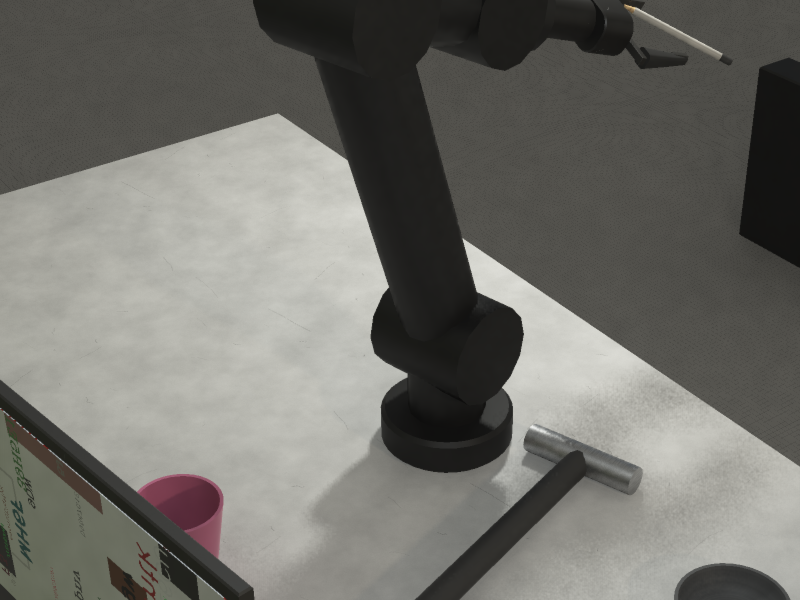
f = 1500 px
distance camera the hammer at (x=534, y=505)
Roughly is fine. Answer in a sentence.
The estimated depth of the hammer at (x=534, y=505) from the camera is 1.3m.
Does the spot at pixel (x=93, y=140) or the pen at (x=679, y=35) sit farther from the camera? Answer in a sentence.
For the spot at pixel (x=93, y=140) versus the pen at (x=679, y=35), the deeper object is the spot at pixel (x=93, y=140).
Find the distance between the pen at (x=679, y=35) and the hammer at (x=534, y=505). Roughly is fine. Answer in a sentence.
The actual distance between the pen at (x=679, y=35) and the hammer at (x=534, y=505) is close to 0.5m.
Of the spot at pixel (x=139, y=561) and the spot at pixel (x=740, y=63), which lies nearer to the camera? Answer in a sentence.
Looking at the spot at pixel (x=139, y=561) and the spot at pixel (x=740, y=63), what sits nearer the lens is the spot at pixel (x=139, y=561).
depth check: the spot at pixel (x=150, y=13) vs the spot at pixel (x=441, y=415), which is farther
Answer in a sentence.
In this photo, of the spot at pixel (x=150, y=13) and the spot at pixel (x=441, y=415), the more distant one is the spot at pixel (x=150, y=13).
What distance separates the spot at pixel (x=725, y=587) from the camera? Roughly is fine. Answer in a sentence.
The distance between the lens and the spot at pixel (x=725, y=587) is 1.2m.
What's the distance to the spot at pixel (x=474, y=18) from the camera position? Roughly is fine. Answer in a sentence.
The distance from the camera to the spot at pixel (x=474, y=18) is 1.2m.
